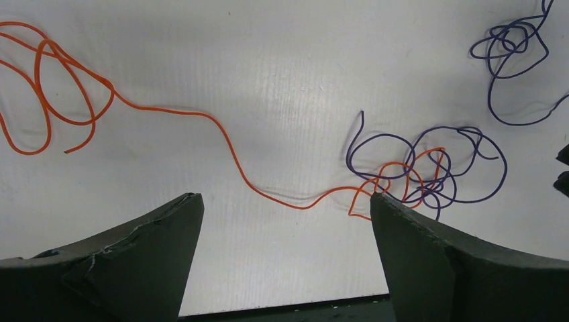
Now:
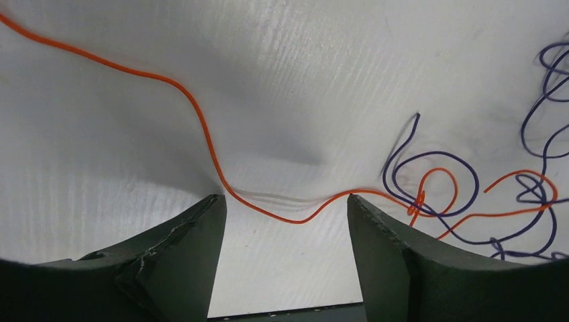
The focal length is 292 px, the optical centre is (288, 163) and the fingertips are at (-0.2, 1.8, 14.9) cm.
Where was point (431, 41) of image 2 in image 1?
[372, 68]
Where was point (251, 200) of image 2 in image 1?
[268, 193]
